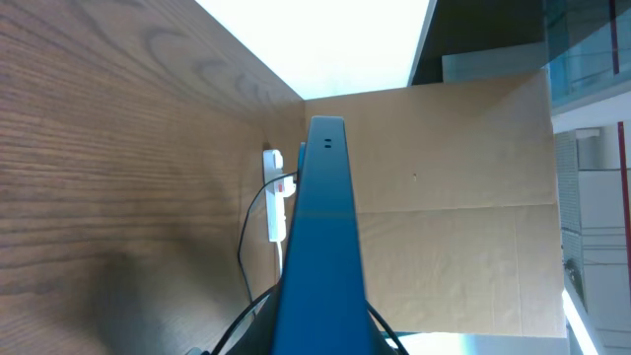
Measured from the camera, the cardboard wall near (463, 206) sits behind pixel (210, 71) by 518 mm.
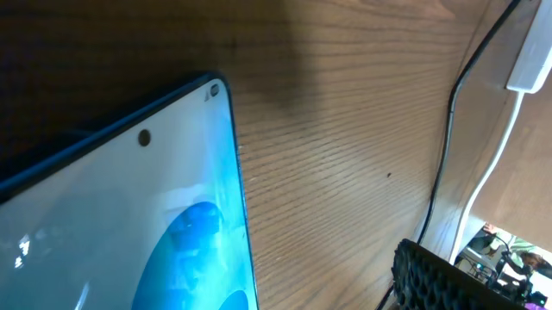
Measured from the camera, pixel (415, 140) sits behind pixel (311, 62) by 99 mm.
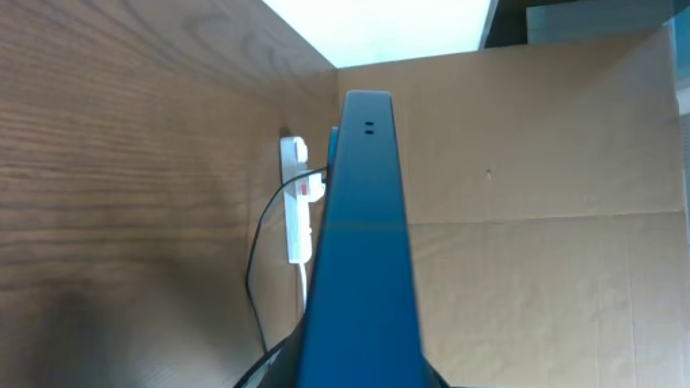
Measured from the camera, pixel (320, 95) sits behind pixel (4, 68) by 712 mm.
